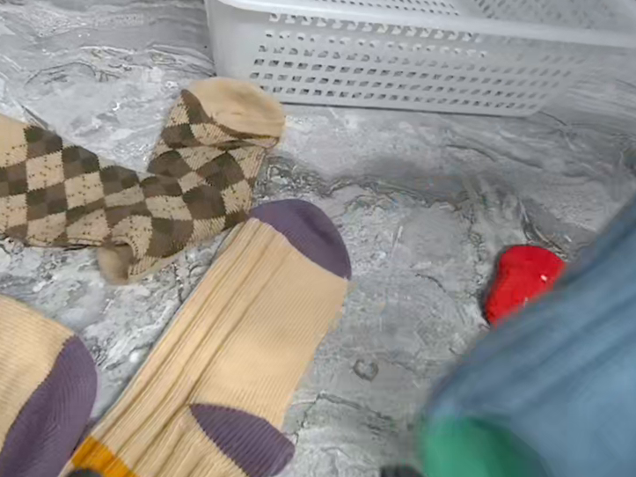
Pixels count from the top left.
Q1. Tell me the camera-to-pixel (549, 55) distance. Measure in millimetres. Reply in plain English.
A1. Roughly 434 millimeters from the viewpoint.

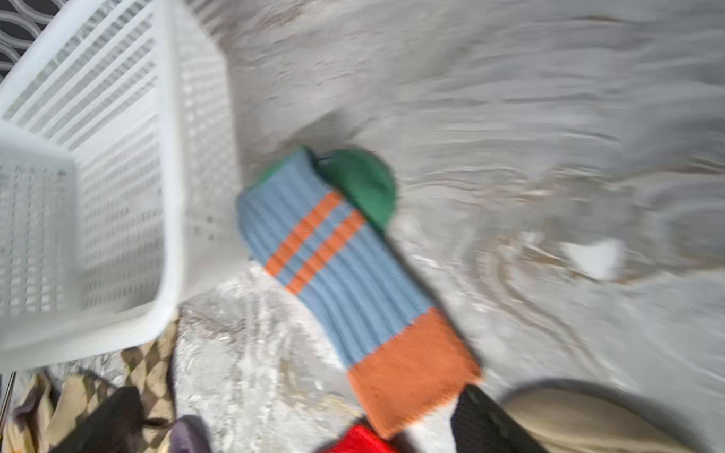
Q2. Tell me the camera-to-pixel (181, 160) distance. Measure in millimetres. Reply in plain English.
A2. Roughly 191 millimeters from the viewpoint.

